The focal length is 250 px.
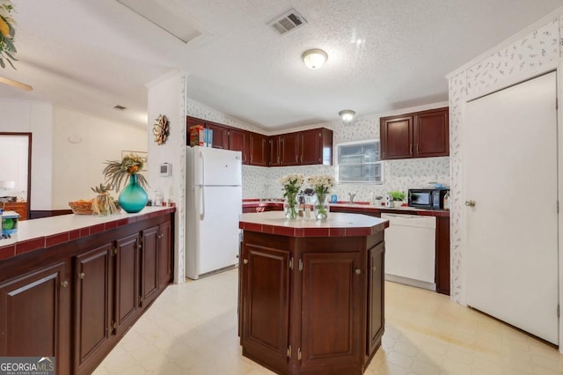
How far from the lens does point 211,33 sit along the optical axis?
224 centimetres

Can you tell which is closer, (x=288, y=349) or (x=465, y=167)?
(x=288, y=349)

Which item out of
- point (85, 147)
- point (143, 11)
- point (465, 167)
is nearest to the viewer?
point (143, 11)

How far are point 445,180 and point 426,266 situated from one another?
4.26 ft

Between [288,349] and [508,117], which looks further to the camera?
[508,117]

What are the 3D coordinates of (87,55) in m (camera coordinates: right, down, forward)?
(-2.16, -1.46, 2.82)

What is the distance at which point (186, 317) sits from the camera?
2.36 metres

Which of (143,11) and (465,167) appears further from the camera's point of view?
(465,167)

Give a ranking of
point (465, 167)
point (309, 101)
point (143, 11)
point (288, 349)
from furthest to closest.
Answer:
point (309, 101) > point (465, 167) > point (143, 11) > point (288, 349)

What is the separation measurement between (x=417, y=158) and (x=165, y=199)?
348 centimetres

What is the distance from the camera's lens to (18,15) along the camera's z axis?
218 centimetres

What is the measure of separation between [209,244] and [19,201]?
5.73 meters

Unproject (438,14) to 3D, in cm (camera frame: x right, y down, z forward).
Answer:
(117, -129, 189)

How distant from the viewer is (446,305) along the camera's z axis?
8.79 feet

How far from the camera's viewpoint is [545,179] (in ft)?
6.63

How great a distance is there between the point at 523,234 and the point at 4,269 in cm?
343

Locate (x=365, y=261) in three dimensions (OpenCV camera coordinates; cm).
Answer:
(54, 47, 162)

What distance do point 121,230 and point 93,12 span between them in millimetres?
1805

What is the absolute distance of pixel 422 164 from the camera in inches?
148

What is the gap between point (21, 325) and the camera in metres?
1.16

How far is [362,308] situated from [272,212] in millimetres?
1107

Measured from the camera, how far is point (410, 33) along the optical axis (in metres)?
2.11

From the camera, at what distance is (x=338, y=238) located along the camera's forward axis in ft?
5.18
